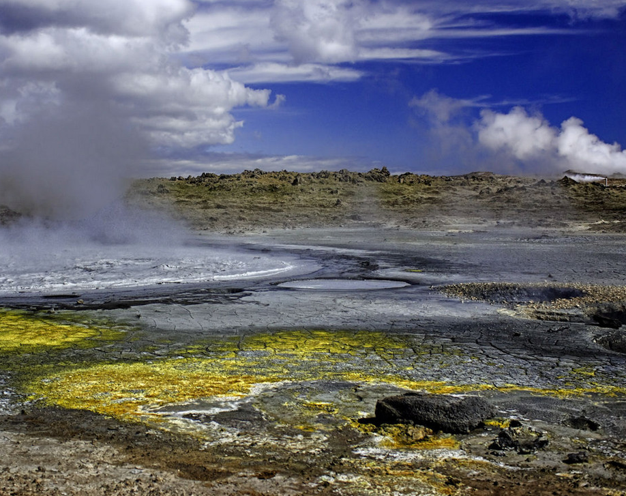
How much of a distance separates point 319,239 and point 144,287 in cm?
1468

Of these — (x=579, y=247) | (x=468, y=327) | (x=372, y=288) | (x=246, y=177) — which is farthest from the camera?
(x=246, y=177)

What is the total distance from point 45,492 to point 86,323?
5564 mm

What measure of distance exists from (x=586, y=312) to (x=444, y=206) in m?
33.1

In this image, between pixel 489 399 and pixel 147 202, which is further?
pixel 147 202

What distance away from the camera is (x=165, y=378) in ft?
19.5

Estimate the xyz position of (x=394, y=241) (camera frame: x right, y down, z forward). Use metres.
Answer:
(3.03, -0.23, 24.28)

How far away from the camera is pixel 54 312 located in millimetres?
9652

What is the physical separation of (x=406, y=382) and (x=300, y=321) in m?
3.14

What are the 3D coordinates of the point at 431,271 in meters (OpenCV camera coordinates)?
(2.63, 0.52, 14.51)

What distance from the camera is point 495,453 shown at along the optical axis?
13.6ft

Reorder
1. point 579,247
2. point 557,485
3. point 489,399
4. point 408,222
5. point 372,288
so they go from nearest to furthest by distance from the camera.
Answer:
point 557,485, point 489,399, point 372,288, point 579,247, point 408,222

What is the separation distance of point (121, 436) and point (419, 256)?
14.2 metres

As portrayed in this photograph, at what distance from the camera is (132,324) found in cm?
864

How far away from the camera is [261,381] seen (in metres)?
5.91

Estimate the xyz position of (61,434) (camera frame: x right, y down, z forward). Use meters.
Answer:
(-1.70, 1.26, 4.40)

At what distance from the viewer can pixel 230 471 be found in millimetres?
3802

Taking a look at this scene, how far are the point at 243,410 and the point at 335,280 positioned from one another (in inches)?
327

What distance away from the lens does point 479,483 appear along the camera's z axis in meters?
3.69

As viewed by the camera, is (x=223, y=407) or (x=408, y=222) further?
(x=408, y=222)

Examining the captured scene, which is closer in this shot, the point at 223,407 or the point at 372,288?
the point at 223,407

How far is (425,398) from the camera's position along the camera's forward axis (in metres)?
4.73

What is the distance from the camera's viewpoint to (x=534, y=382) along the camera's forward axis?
5.98m
